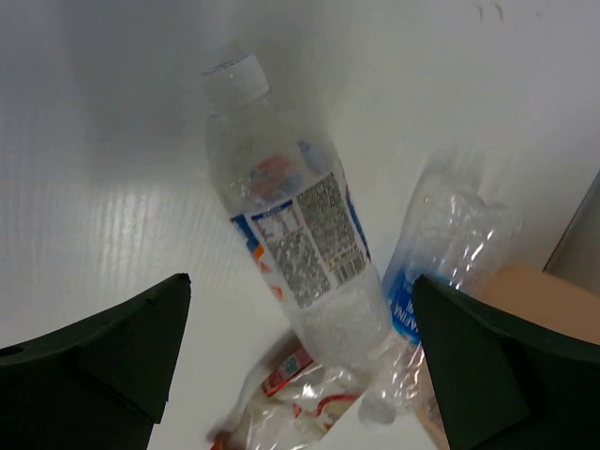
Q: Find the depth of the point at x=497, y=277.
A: I'd say 348 millimeters.
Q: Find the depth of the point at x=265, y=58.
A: I'd say 204 millimeters.
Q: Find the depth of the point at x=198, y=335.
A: I'd say 262 millimeters.
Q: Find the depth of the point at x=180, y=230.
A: I'd say 225 millimeters.
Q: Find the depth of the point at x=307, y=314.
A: I'd say 213 millimeters.
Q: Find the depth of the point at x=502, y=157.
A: I'd say 309 millimeters.
